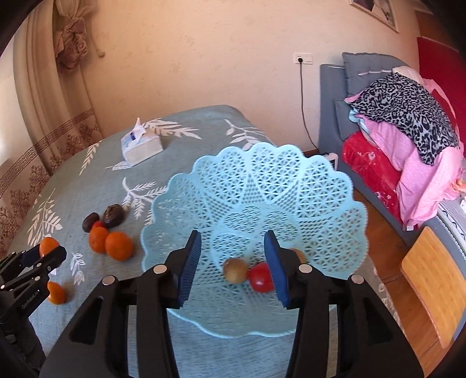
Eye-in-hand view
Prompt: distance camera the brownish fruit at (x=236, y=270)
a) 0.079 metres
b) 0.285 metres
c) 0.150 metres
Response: c

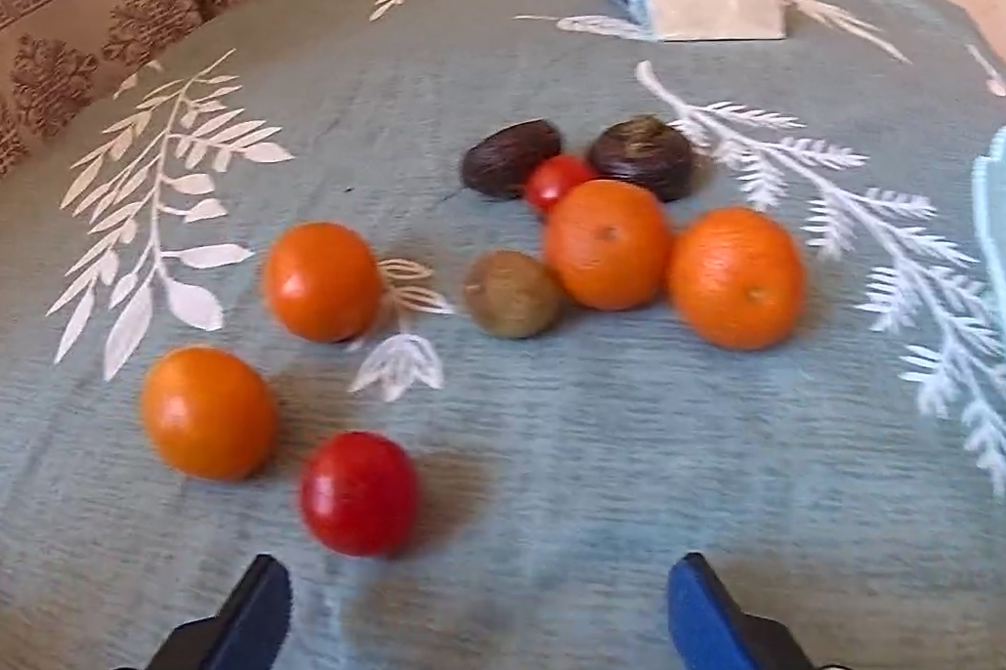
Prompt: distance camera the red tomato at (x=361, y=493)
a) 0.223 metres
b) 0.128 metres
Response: b

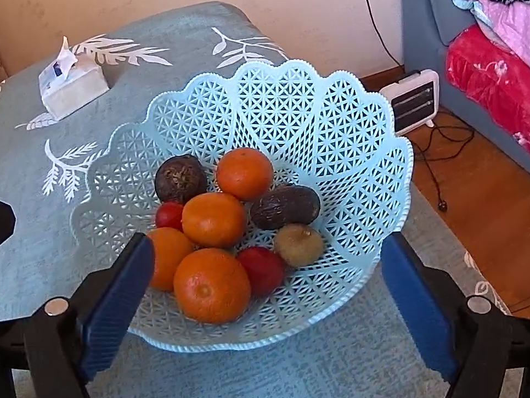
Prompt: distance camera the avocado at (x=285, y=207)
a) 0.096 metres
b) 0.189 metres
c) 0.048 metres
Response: b

